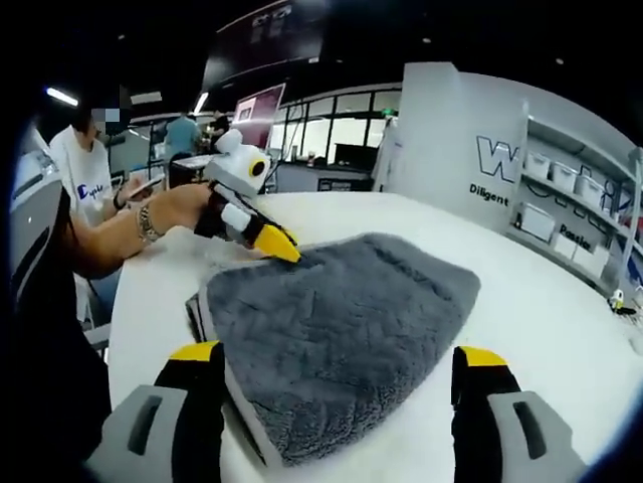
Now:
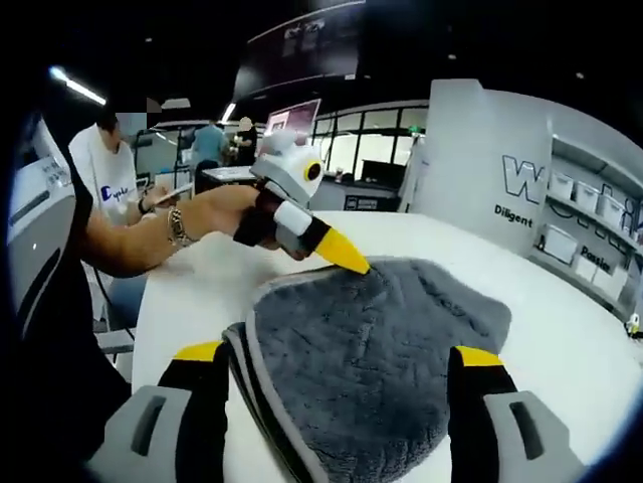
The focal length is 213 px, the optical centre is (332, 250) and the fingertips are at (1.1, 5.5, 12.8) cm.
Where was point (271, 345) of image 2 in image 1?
[220, 316]
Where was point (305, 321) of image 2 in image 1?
[252, 294]
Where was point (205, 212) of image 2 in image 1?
[168, 209]
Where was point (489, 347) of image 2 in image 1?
[453, 311]
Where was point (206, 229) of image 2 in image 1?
[170, 224]
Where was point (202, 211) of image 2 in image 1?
[166, 208]
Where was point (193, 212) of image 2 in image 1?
[158, 209]
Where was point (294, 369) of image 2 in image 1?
[241, 335]
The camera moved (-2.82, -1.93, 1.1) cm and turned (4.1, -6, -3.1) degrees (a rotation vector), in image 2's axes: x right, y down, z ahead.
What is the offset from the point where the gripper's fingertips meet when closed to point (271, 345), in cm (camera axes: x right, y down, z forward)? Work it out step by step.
Match in image 1: (220, 316)
Lens distortion: too large to triangulate
Depth by eye: about 15.2 cm
Right of the camera: about -4.9 cm
Down from the camera: about 7.6 cm
Offset = (right, down, depth) - fingertips = (-4.9, 7.6, 15.2) - (1.1, 5.5, 12.8) = (-6.0, 2.1, 2.4) cm
If I closed now, would that point be between the fingertips? no
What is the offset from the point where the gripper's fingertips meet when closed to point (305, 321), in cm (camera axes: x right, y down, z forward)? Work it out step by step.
Match in image 1: (252, 294)
Lens distortion: too large to triangulate
Depth by eye: about 18.0 cm
Right of the camera: about -2.4 cm
Down from the camera: about 6.3 cm
Offset = (right, down, depth) - fingertips = (-2.4, 6.3, 18.0) - (1.1, 5.5, 12.8) = (-3.5, 0.8, 5.2) cm
If I closed now, would that point be between the fingertips? no
